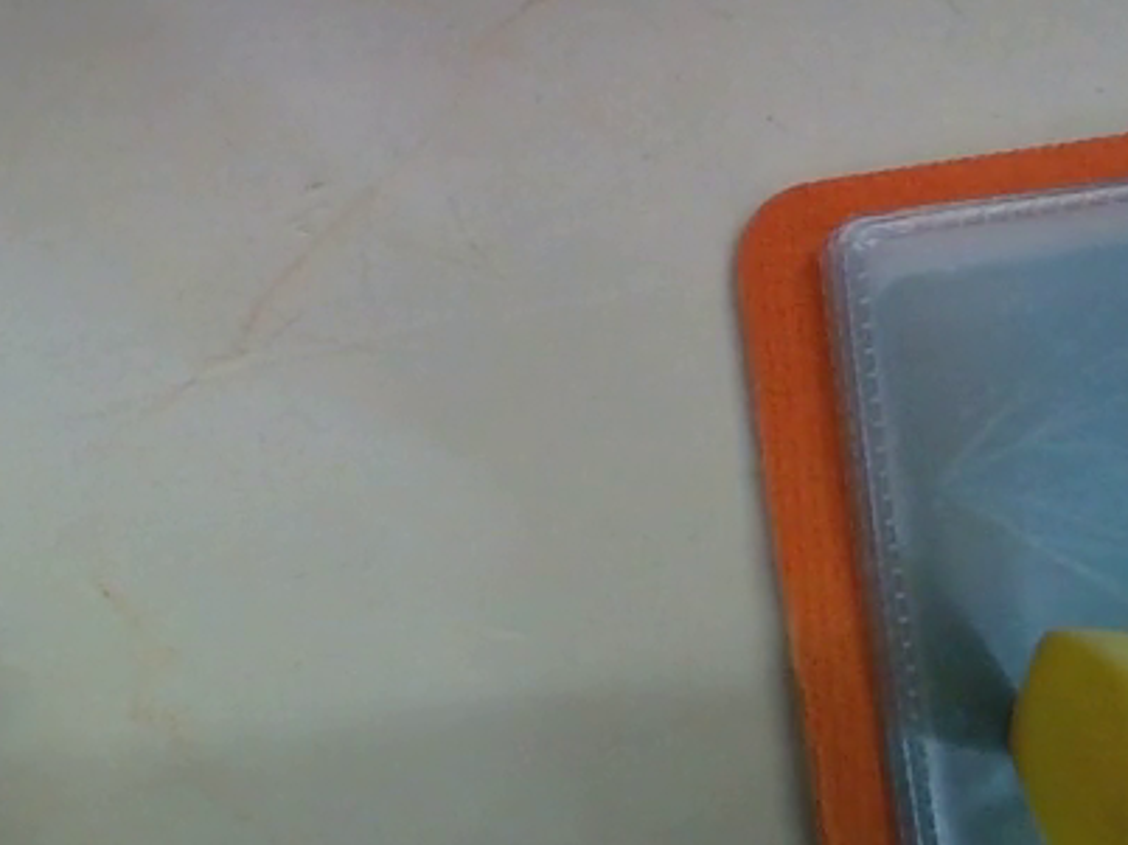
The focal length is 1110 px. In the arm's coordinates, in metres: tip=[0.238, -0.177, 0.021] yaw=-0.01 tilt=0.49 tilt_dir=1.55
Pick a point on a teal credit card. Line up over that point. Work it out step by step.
Teal credit card: pixel (1092, 397)
Going straight down, the gripper lands at: (465, 663)
Offset right in the image ≈ 0.056 m
Offset up in the image ≈ 0.024 m
Image right, in the arm's axes = (cos(yaw), sin(yaw)) = (cos(-0.01), sin(-0.01)) = (1.000, -0.010)
Image up, in the arm's axes = (-sin(yaw), cos(yaw)) = (0.010, 1.000)
Move = offset right × image right + offset up × image up = 0.056 × (1.000, -0.010) + 0.024 × (0.010, 1.000) = (0.056, 0.023) m
Goal = tip + move = (0.238, -0.177) + (0.056, 0.023) = (0.294, -0.154) m
Distance to move = √(0.056² + 0.023²) = 0.061 m
Lined up to begin with (within 0.02 m)? 0.061 ≥ 0.02, so no
